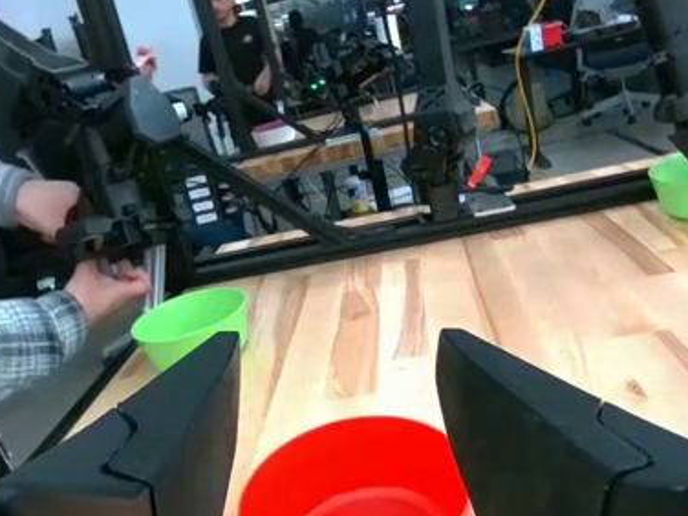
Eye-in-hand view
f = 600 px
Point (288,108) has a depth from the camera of 2262 millimeters.
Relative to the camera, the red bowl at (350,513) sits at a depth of 346 millimeters.
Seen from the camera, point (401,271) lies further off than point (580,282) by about 135 millimeters.
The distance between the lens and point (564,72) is 5036 millimeters.
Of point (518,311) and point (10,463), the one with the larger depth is point (518,311).
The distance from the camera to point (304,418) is 456 millimeters.
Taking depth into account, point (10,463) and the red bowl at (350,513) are 278 millimeters apart.
